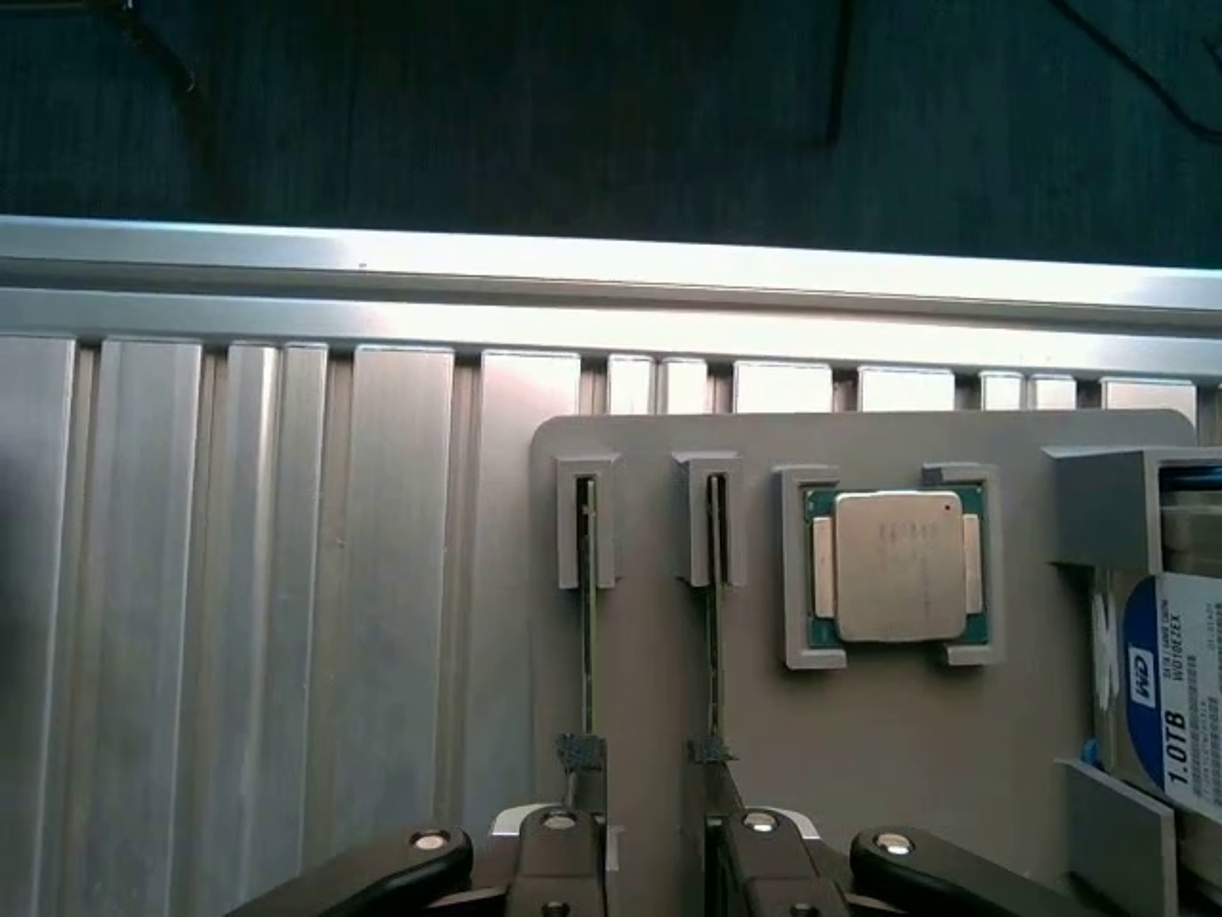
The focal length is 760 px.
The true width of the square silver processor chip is 1.5 inches.
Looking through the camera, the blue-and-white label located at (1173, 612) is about 7.6 inches away.
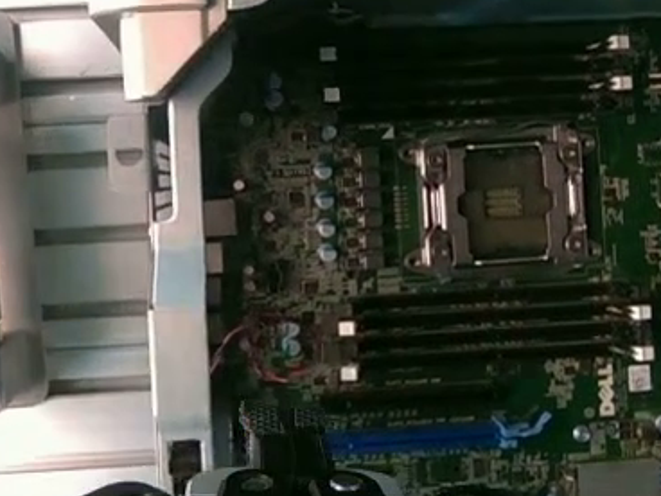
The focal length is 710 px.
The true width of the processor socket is 3.3 inches.
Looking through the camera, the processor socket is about 14.3 inches away.
